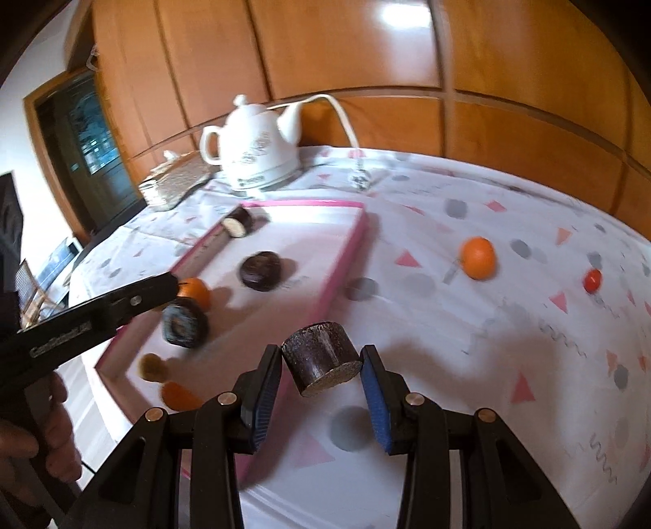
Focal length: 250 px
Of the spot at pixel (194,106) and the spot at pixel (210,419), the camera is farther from the spot at pixel (194,106).
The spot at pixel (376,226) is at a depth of 28.8 centimetres.
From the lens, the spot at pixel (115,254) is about 43.4 centimetres away.
